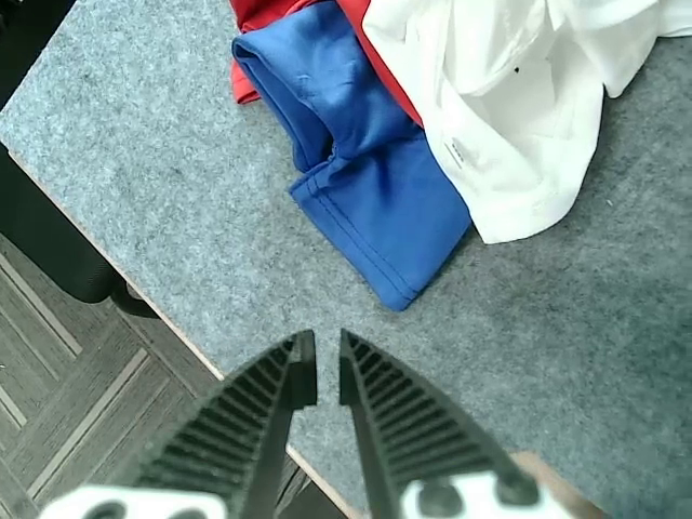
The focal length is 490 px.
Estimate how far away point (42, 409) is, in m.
1.173
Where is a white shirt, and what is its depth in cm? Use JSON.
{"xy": [518, 107], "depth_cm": 23.5}
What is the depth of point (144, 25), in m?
0.347
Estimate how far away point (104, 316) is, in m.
1.157
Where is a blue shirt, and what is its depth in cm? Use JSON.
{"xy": [368, 184], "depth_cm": 28.5}
